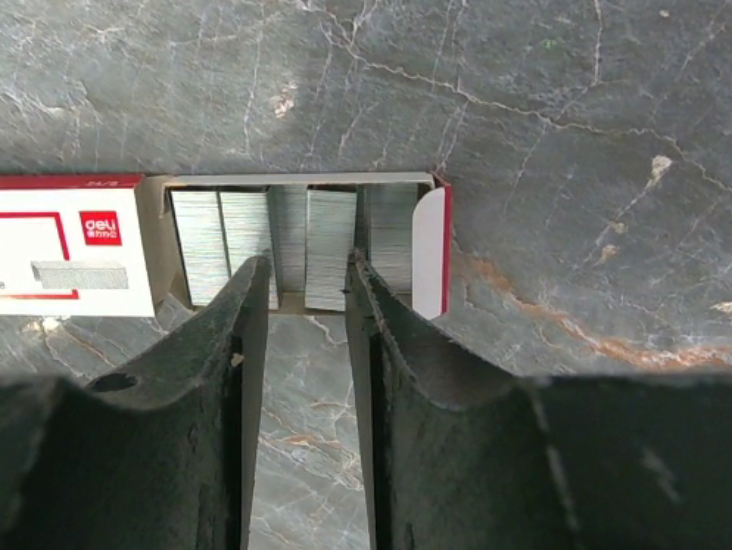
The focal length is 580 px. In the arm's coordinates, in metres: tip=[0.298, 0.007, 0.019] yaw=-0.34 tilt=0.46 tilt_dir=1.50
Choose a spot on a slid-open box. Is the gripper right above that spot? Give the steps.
Slid-open box: pixel (69, 245)
Where the gripper would land: (309, 255)
Offset right in the image ~ -0.062 m
Offset up in the image ~ 0.005 m
Image right, in the arm's axes = (cos(yaw), sin(yaw)) = (cos(-0.34), sin(-0.34)) = (0.943, -0.333)
Image up, in the arm's axes = (-sin(yaw), cos(yaw)) = (0.333, 0.943)
Move = offset right * image right + offset up * image up = -0.062 * (0.943, -0.333) + 0.005 * (0.333, 0.943) = (-0.057, 0.025) m
Target = tip + move = (0.298, 0.007) + (-0.057, 0.025) = (0.241, 0.032) m
Distance to move = sqrt((-0.057)**2 + 0.025**2) = 0.062 m
Lined up (within 0.02 m)? 0.062 >= 0.02, so no
